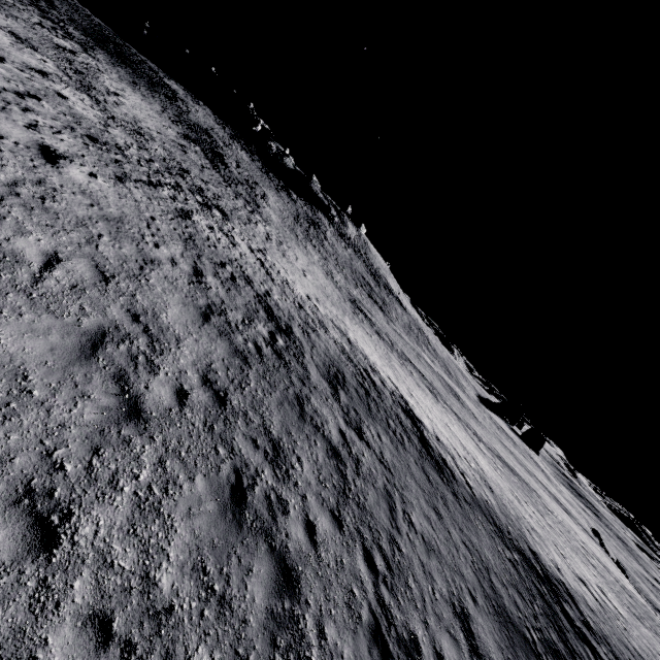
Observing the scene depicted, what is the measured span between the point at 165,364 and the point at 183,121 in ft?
154

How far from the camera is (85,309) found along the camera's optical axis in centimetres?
691

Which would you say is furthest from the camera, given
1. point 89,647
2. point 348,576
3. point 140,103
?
point 140,103

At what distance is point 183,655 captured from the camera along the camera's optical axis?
4.31 meters

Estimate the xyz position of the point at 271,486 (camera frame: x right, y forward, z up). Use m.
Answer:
(-1.29, 7.32, -3.46)

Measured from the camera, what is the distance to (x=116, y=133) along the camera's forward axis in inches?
742

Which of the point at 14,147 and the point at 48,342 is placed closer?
the point at 48,342

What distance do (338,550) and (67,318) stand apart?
7507mm

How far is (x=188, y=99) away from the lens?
54.9 meters

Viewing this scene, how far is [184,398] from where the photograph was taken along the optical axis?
7.24 metres

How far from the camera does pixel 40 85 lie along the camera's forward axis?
49.9 ft

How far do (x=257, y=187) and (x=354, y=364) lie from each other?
128 ft

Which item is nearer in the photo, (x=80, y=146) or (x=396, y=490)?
(x=396, y=490)

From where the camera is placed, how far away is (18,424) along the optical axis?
4688mm

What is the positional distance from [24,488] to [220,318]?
22.9 ft

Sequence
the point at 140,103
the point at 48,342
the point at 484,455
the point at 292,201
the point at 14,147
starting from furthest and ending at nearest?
the point at 292,201, the point at 140,103, the point at 484,455, the point at 14,147, the point at 48,342

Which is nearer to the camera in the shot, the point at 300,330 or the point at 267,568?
the point at 267,568

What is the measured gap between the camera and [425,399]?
26.5 meters

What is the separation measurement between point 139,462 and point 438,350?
74482 mm

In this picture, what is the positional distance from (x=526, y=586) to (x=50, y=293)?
59.3 ft

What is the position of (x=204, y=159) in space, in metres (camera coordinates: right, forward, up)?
(-14.04, 36.97, 19.12)

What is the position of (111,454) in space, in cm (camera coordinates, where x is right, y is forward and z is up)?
(-353, 534, -201)

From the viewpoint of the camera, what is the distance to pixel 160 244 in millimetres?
11531
